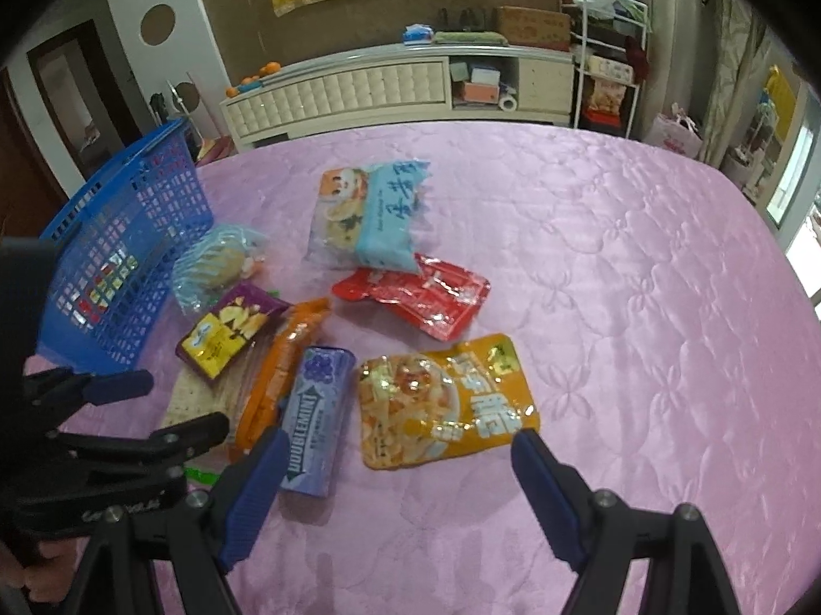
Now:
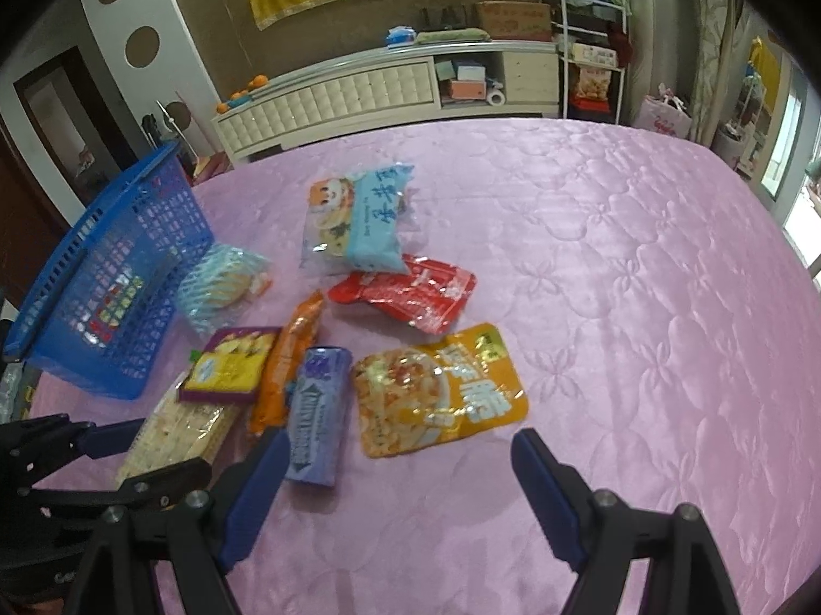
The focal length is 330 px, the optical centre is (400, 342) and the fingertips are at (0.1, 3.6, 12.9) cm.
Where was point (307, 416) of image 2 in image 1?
[303, 421]
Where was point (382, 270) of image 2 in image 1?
[392, 268]
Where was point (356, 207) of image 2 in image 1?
[369, 200]
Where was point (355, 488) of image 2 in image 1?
[352, 500]
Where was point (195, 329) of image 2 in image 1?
[183, 308]
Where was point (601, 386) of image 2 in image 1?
[613, 408]
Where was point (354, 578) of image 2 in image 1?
[348, 594]
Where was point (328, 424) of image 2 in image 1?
[325, 430]
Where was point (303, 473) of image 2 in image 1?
[295, 482]
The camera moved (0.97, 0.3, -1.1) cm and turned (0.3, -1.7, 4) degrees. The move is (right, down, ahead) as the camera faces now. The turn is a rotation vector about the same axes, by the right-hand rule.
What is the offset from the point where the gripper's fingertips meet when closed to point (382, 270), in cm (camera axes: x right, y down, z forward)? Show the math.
Match in image 1: (392, 268)
Lens distortion: small
Corrected for the turn = (392, 268) rotated by (-0.3, 1.7, -4) degrees = (397, 270)
Parallax in x = 397 - 382 = 15 px
Pixels from centre = 397 - 400 = -3 px
Depth = (focal length · move right - pixels from centre · move ahead) / parallax = (330 · 0.97 - (-3) · (-1.1)) / 15 = (320.1 - 3.3) / 15 = 316.8 / 15 = 21.1 cm
Right of the camera = (x - centre x) · depth / focal length = (382 - 400) · 21.1 / 330 = -1.2 cm
Down from the camera = (y - centre y) · depth / focal length = (270 - 342) · 21.1 / 330 = -4.6 cm
From the fingertips = (right, down, depth) - fingertips = (-1.2, -4.6, 21.1) - (0.1, 3.6, 12.9) = (-1.3, -8.2, 8.2) cm
Between the fingers? no
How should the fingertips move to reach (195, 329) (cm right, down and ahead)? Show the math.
Match in image 1: (183, 308)
Lens distortion: too large to triangulate
Depth by eye ≈ 21.7 cm
Right of the camera ≈ -15.6 cm
Down from the camera ≈ -1.0 cm
From the fingertips = (right, down, depth) - fingertips = (-15.6, -1.0, 21.7) - (0.1, 3.6, 12.9) = (-15.7, -4.6, 8.8) cm
Between the fingers? no
